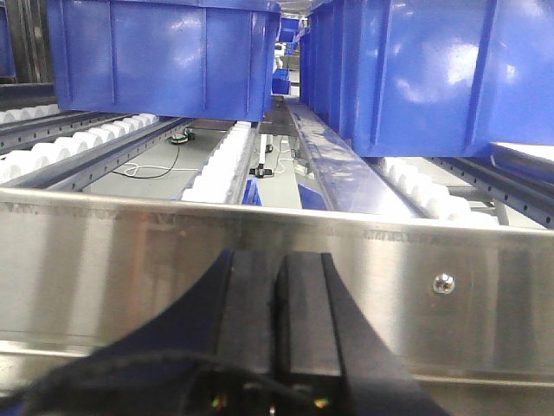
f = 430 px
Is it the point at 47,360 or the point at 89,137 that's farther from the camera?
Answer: Of the point at 47,360 and the point at 89,137, the one sitting further away is the point at 89,137.
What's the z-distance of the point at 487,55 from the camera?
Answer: The z-distance from the camera to the point at 487,55 is 41.1 cm.
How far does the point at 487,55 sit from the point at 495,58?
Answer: From the point at 495,58 to the point at 487,55 it is 0.8 cm.
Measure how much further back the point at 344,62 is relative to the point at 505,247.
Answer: From the camera, the point at 344,62 is more distant than the point at 505,247 by 24.5 cm.
